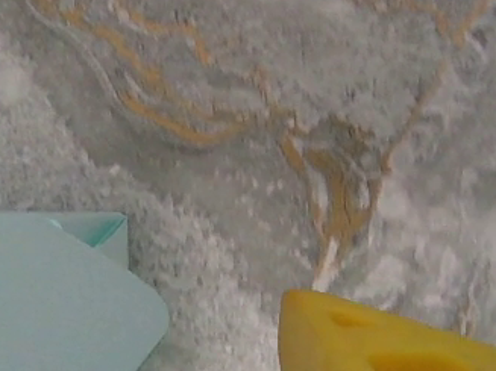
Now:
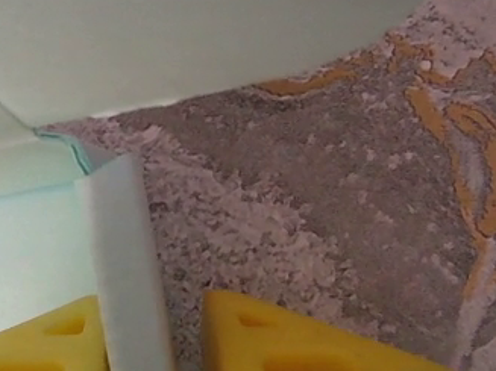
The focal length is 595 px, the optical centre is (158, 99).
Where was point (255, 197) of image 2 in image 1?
[182, 211]
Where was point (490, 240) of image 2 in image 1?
[332, 240]
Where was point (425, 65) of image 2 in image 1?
[291, 123]
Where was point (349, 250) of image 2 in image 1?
[242, 246]
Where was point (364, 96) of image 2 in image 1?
[251, 144]
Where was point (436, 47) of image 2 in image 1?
[298, 111]
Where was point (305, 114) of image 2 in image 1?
[213, 156]
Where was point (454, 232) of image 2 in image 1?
[308, 235]
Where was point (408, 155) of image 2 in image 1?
[280, 184]
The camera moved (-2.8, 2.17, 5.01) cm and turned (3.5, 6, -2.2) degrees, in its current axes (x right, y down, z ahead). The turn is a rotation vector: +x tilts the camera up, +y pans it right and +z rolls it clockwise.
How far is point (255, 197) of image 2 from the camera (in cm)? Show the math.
In image 1: (182, 211)
Lens distortion: small
Without the rotation = (182, 211) rotated by (-3.5, -6, 2.2) degrees = (114, 249)
Shift in x = 114 - 255 = -141 px
Pixels from centre = 114 - 158 = -44 px
Depth = (focal length · move right - pixels from centre · move ahead) / shift = (595 · (-2.8) - (-44) · 5.01) / (-141) = (-1666 - (-220.44)) / (-141) = -1445.56 / (-141) = 10.3 cm
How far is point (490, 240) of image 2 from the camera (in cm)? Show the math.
In image 1: (332, 240)
Lens distortion: small
Without the rotation = (332, 240) rotated by (-3.5, -6, 2.2) degrees = (262, 280)
Shift in x = 262 - 490 = -228 px
Pixels from centre = 262 - 158 = 104 px
Depth = (focal length · move right - pixels from centre · move ahead) / shift = (595 · (-2.8) - 104 · 5.01) / (-228) = (-1666 - 521.04) / (-228) = -2187.04 / (-228) = 9.6 cm
